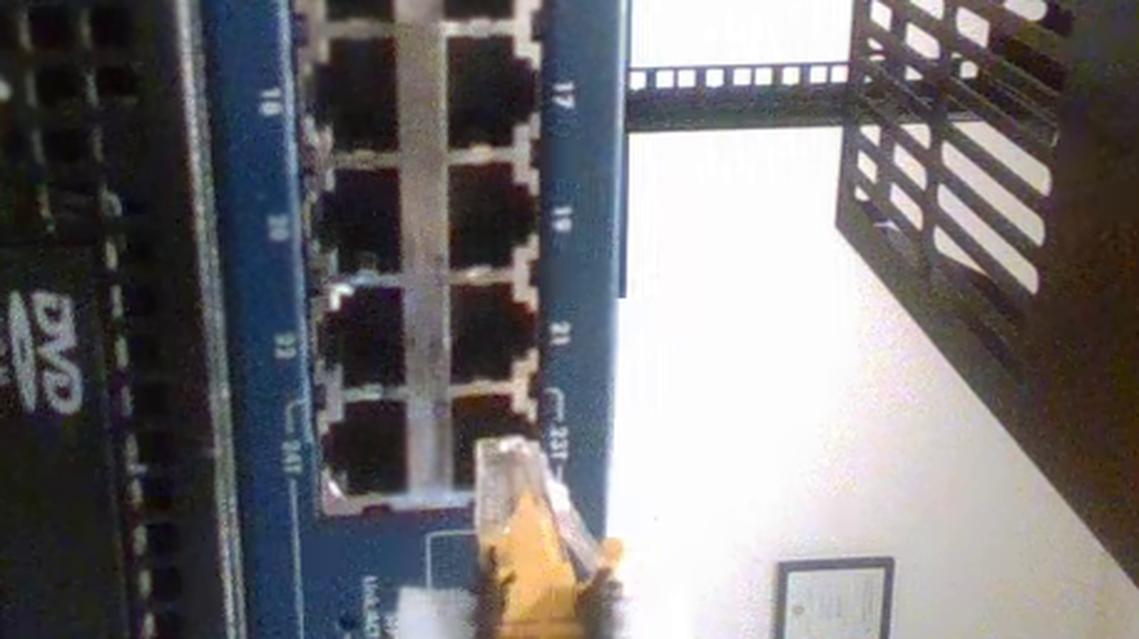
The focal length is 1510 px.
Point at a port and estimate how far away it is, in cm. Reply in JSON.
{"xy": [493, 88], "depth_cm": 16.3}
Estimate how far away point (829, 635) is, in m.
4.185
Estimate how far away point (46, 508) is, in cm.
16.3
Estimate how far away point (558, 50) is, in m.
0.162
